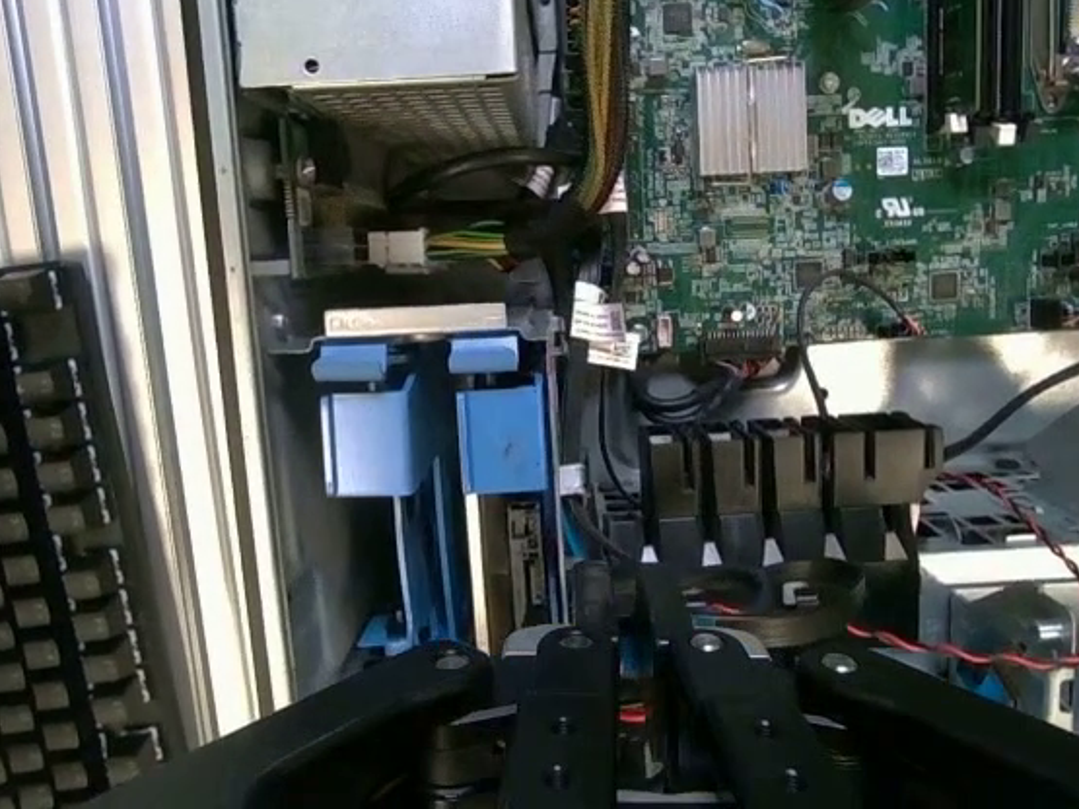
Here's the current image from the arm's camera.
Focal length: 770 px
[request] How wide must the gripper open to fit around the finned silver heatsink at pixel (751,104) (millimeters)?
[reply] 43 mm
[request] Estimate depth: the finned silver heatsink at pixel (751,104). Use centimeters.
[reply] 30.7 cm
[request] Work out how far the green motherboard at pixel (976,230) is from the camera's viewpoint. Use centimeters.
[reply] 32.3 cm
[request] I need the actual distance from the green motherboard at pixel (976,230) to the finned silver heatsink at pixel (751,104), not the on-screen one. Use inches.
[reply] 4.4 in
